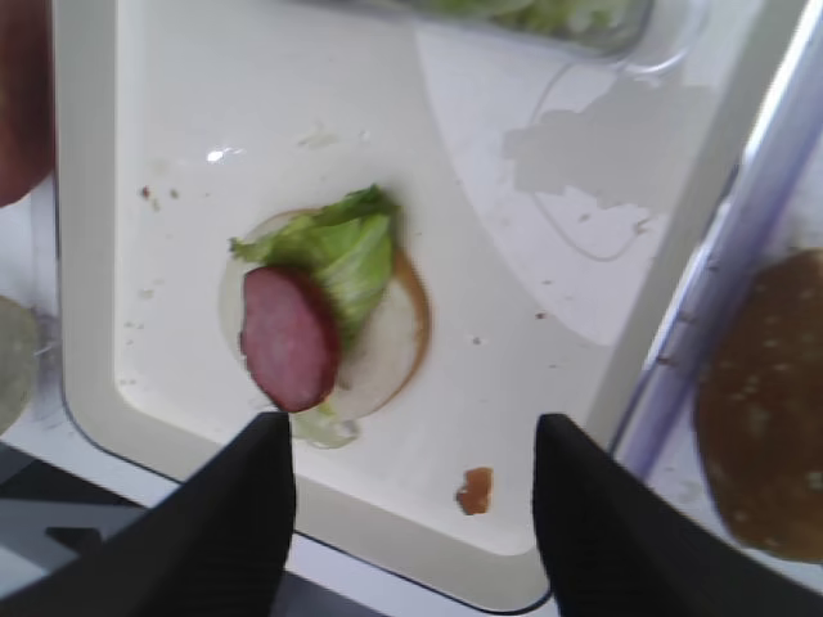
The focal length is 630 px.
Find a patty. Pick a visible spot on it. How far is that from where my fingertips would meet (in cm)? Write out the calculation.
Where the fingertips would meet: at (414, 462), depth ~ 11.9 cm
Patty: at (289, 337), depth ~ 23.9 cm
Ahead = object depth - fingertip depth = 23.9 - 11.9 = 12.0 cm
Right of the fingertips ~ -4.7 cm
Down from the fingertips ~ -1.5 cm
Total distance = sqrt(ahead**2 + right**2 + down**2) = sqrt(12.0**2 + (-4.7)**2 + (-1.5)**2) = 13.0 cm
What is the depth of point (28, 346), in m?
0.317
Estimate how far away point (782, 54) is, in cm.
18.9
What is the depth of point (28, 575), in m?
0.433
